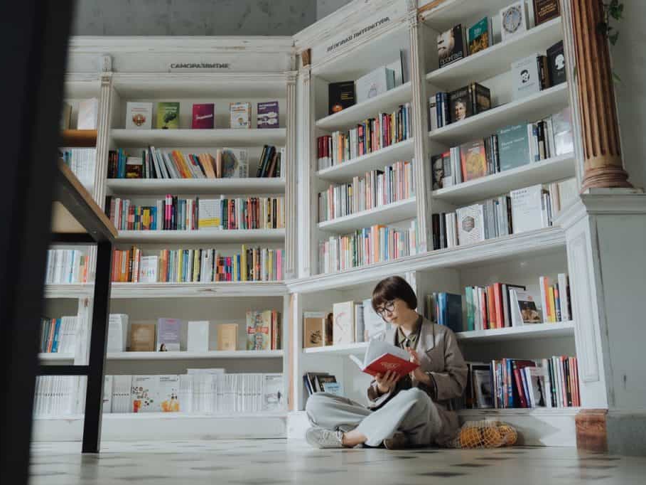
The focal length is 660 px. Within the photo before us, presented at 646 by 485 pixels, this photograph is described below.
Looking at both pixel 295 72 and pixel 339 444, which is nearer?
pixel 339 444

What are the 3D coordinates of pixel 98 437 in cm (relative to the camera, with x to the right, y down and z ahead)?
(-76, 66, 223)

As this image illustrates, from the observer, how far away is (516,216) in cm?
345

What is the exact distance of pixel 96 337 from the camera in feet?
7.29

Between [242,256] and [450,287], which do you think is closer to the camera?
[450,287]

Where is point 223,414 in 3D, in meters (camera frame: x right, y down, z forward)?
(-0.63, 1.10, 4.20)

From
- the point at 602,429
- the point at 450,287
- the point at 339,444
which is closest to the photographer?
the point at 602,429

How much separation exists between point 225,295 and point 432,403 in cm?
201

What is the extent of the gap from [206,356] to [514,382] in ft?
6.91

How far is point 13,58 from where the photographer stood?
299mm

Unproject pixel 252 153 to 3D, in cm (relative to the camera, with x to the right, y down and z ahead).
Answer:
(-53, -66, 494)

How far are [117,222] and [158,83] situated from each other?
106 centimetres

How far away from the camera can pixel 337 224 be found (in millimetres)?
4366

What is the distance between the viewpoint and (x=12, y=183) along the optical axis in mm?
288

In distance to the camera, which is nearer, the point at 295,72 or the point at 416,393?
the point at 416,393

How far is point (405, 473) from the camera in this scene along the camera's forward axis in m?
1.48

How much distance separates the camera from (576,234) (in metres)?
2.69

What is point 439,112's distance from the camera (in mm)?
3909

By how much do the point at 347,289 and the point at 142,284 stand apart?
1374 millimetres

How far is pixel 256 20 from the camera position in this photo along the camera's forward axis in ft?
16.9

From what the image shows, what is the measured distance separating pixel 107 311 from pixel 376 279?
199 centimetres

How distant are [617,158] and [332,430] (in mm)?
1725

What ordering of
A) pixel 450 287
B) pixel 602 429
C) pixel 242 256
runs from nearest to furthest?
pixel 602 429 → pixel 450 287 → pixel 242 256
